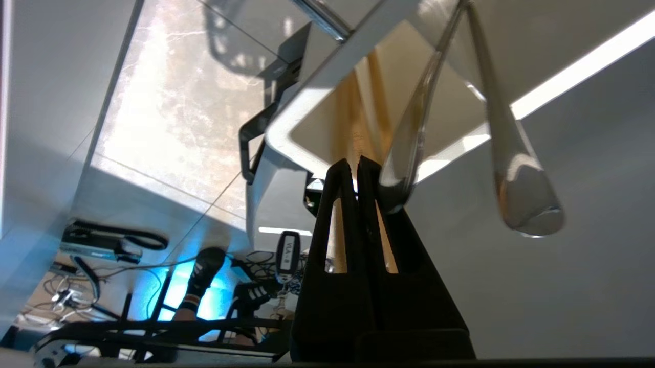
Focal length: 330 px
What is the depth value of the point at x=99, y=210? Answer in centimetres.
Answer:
122.5 cm
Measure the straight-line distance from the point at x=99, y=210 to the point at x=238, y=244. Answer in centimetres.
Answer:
52.6 cm
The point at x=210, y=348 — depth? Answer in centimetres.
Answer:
33.1 cm
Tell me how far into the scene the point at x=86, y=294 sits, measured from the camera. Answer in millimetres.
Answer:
1753 mm
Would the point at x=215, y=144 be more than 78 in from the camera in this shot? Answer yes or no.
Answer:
No
